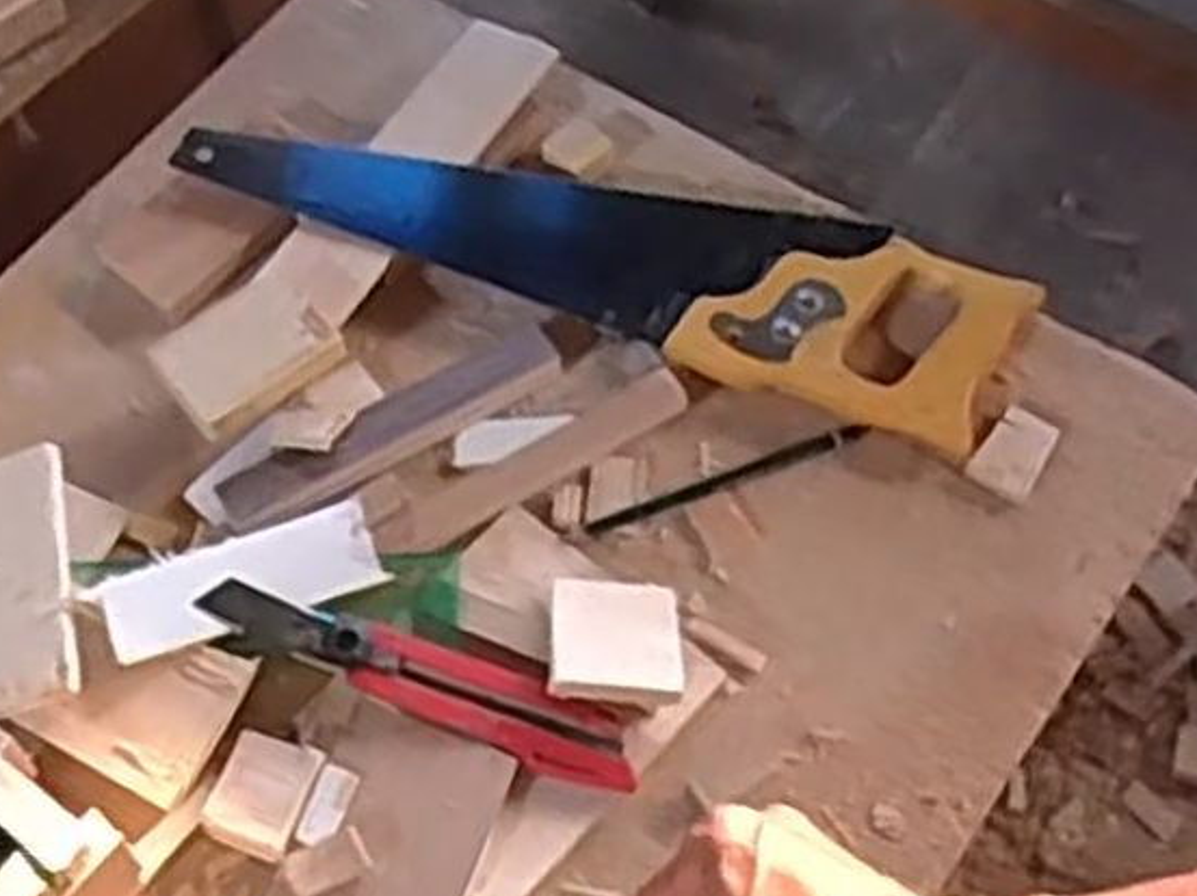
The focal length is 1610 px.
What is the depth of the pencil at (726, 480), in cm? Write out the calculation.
Edge pixels: (584, 533), (865, 428)
Physical size parallel to the image plane ≈ 13.4 cm
Size in the image = √((865 - 584)² + (533 - 428)²) = 300 px
Depth = focal length · physical size / size in the image = 1610 · 13.4 / 300 = 71.9 cm
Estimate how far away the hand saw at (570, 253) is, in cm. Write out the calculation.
Edge pixels: (185, 132), (983, 391)
Physical size parallel to the image plane ≈ 40.8 cm
Size in the image = √((983 - 185)² + (391 - 132)²) = 839 px
Depth = focal length · physical size / size in the image = 1610 · 40.8 / 839 = 78.3 cm
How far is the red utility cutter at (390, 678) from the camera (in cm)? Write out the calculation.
Edge pixels: (196, 597), (637, 778)
Physical size parallel to the image plane ≈ 19.8 cm
Size in the image = √((637 - 196)² + (778 - 597)²) = 477 px
Depth = focal length · physical size / size in the image = 1610 · 19.8 / 477 = 66.8 cm
